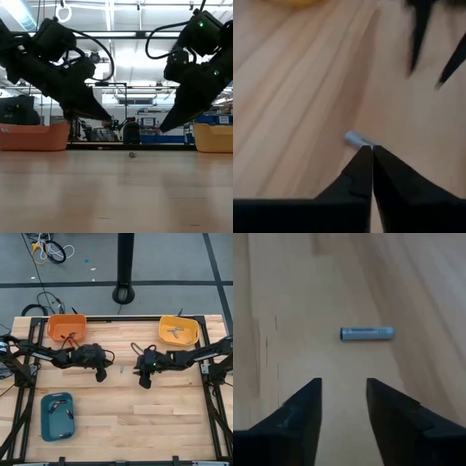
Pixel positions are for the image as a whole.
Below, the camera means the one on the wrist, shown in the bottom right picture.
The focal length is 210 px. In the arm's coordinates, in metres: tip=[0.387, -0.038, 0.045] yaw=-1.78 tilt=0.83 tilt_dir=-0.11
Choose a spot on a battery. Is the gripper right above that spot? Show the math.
Battery: at (365, 333)
Where the gripper would land: (344, 407)
Error right in the image: about 0.019 m
Error up in the image: about 0.058 m
Image right, in the arm's axes = (cos(yaw), sin(yaw)) = (cos(-1.78), sin(-1.78)) = (-0.208, -0.978)
Image up, in the arm's axes = (-sin(yaw), cos(yaw)) = (0.978, -0.208)
Move = error right * image right + error up * image up = 0.019 * (-0.208, -0.978) + 0.058 * (0.978, -0.208) = (0.053, -0.031) m
New position = tip + move = (0.387, -0.038) + (0.053, -0.031) = (0.440, -0.069) m
Length of the move = sqrt(0.053^2 + (-0.031)^2) = 0.061 m
Lined up (within 0.02 m)? 0.061 >= 0.02, so no
